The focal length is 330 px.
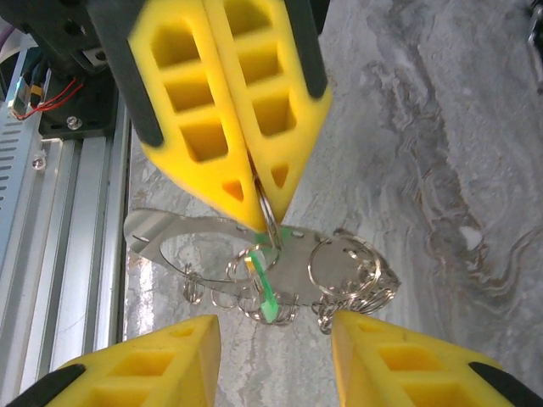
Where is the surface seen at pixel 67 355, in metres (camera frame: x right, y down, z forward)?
(-0.148, 0.110, 0.237)

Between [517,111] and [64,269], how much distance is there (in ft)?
1.53

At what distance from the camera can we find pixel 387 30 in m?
0.41

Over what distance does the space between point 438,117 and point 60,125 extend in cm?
38.4

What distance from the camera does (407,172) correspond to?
313mm

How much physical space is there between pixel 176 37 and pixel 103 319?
23.6cm

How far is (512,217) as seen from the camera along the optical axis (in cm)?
29.3

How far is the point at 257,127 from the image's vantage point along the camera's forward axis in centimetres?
8.4

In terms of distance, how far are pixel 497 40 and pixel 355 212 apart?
31.6 centimetres

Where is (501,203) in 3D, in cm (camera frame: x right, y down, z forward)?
(20.8, 0.0, 29.9)

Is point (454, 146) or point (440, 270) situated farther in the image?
point (454, 146)

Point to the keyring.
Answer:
(288, 263)

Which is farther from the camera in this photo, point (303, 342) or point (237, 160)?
point (303, 342)

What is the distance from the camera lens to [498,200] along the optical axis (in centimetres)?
30.1

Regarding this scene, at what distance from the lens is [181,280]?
0.26 m

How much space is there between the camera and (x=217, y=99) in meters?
0.08

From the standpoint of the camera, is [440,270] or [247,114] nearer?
[247,114]

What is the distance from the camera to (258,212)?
90mm
